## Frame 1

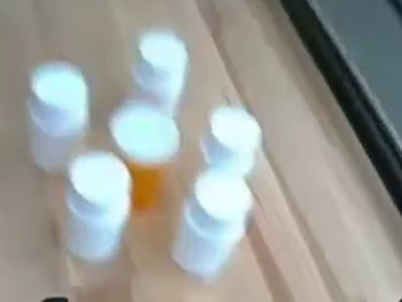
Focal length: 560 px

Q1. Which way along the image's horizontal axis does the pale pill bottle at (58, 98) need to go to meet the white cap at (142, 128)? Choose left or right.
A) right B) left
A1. A

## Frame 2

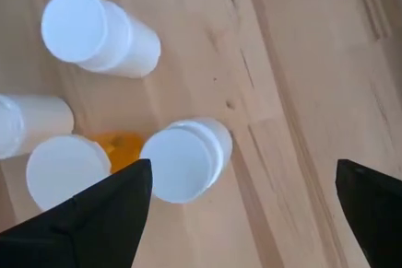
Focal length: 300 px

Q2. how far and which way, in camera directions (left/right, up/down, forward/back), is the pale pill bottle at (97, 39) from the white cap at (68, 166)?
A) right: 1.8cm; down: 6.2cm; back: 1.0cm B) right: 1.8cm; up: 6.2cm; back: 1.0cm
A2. B

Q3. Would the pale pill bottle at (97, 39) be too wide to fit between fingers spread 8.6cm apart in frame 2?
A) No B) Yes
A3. A

